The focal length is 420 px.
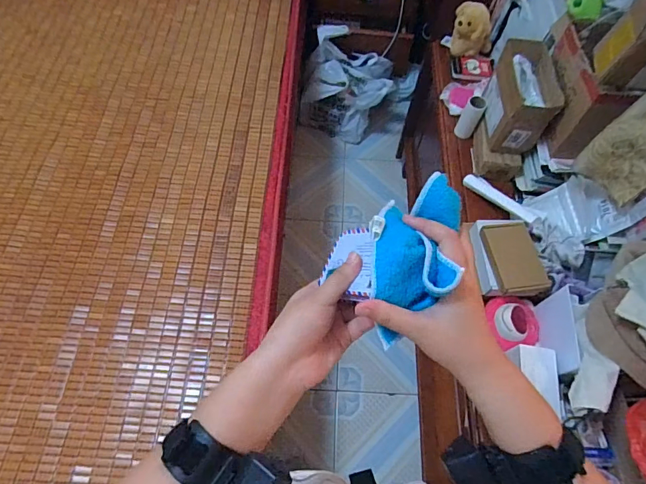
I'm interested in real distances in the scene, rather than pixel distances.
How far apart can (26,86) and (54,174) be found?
0.359m

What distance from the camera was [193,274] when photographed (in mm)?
934

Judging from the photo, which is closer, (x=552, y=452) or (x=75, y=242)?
(x=552, y=452)

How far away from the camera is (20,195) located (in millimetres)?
1028

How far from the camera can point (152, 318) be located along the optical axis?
0.891 metres

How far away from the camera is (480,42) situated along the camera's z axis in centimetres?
116.7

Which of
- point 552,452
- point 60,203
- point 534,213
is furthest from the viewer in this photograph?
point 60,203

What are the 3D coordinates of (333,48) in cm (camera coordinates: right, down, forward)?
(4.0, -74.3, 162.5)

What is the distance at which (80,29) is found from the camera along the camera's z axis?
132.9cm

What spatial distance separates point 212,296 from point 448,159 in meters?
0.651

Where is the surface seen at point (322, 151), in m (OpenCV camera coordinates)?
(-0.001, -0.388, 1.806)

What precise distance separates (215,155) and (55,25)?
77.3cm

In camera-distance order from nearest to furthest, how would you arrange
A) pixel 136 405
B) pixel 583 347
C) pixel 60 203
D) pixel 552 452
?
pixel 552 452
pixel 583 347
pixel 136 405
pixel 60 203

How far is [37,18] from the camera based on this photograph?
1360 mm

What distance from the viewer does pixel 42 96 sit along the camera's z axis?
1194mm

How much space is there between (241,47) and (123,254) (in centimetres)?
74.6

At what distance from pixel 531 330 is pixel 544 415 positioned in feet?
1.671

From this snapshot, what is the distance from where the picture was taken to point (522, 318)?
0.778m

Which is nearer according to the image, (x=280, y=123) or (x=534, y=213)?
(x=534, y=213)

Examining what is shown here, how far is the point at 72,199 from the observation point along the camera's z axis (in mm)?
1021

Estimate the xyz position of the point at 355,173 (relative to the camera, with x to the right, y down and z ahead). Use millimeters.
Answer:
(133, -280, 1736)

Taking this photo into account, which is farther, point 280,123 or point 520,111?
point 280,123

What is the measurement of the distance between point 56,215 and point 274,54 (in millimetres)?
764
